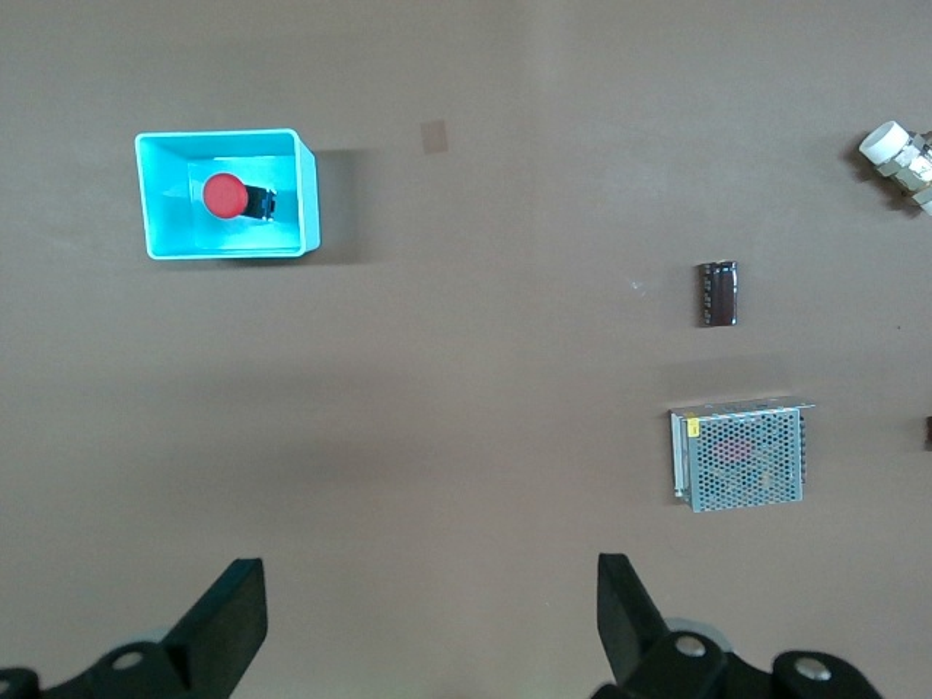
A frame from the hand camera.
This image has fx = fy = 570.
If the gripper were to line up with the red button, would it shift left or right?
left

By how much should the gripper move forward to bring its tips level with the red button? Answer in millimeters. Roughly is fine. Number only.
336

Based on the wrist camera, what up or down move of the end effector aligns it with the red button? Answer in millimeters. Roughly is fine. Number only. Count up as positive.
174

